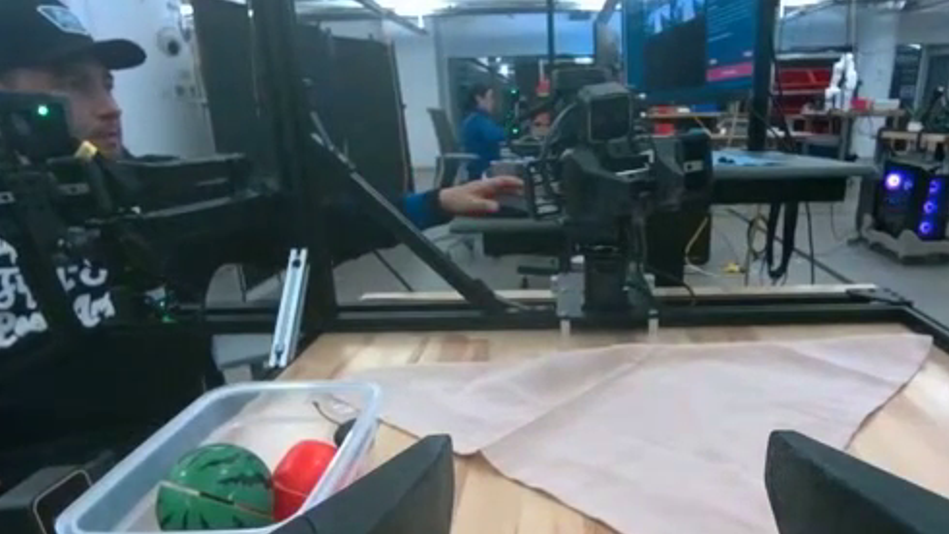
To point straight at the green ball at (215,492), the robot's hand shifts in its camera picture down.
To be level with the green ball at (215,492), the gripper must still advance 19.1 cm.
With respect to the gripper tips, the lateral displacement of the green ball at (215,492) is 19.2 cm to the left.
